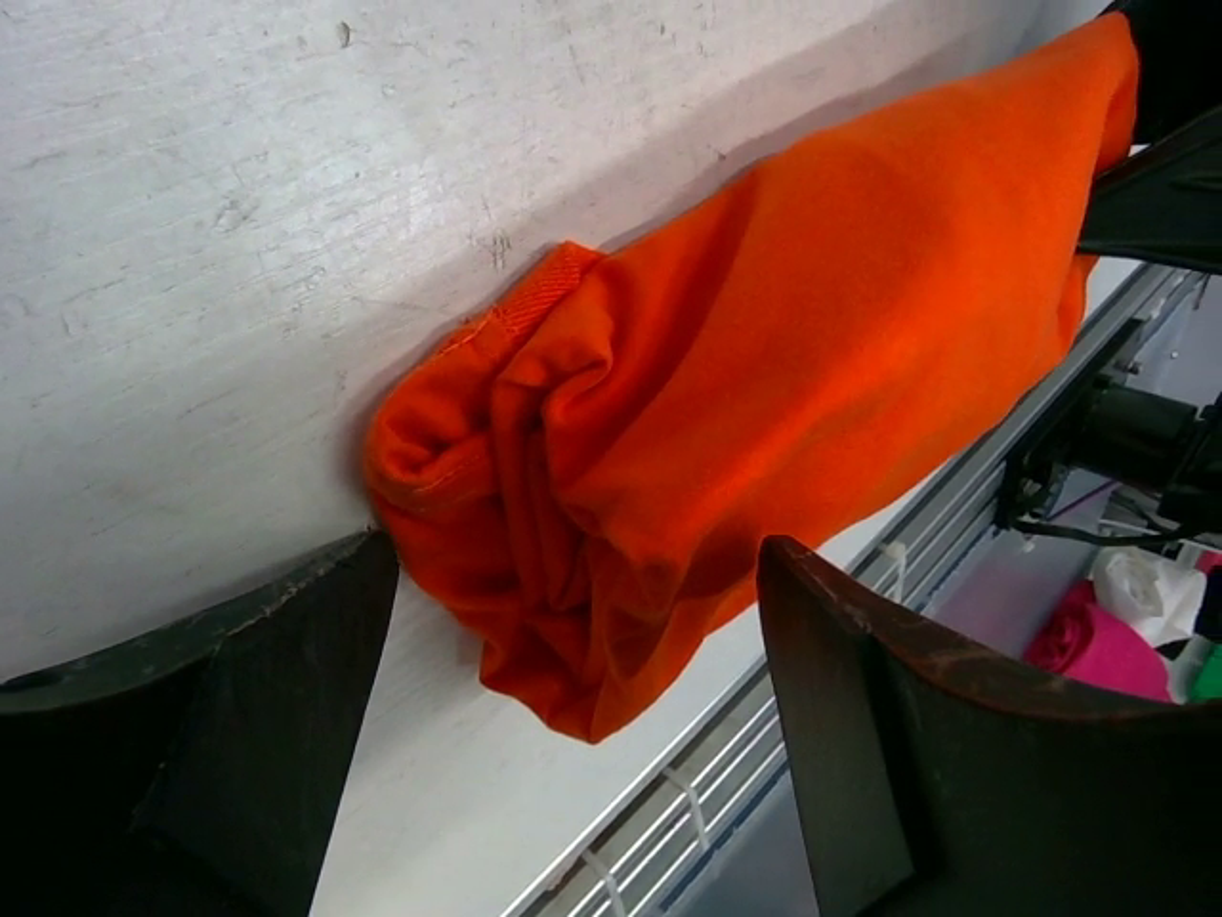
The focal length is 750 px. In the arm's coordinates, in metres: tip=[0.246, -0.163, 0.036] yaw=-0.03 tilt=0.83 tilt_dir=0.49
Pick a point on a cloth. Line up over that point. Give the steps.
Cloth: at (753, 373)
Going straight down, the gripper lands at: (569, 549)
Gap right in the image ≈ 0.028 m
Gap up in the image ≈ 0.036 m
Image right, in the arm's axes = (cos(yaw), sin(yaw)) = (cos(-0.03), sin(-0.03)) = (1.000, -0.030)
Image up, in the arm's axes = (-sin(yaw), cos(yaw)) = (0.030, 1.000)
Move = gap right · image right + gap up · image up = 0.028 · (1.000, -0.030) + 0.036 · (0.030, 1.000) = (0.029, 0.035) m
Goal = tip + move = (0.246, -0.163) + (0.029, 0.035) = (0.275, -0.128) m
Length of the move = √(0.029² + 0.035²) = 0.045 m
Already lined up (within 0.02 m)? 0.045 ≥ 0.02, so no
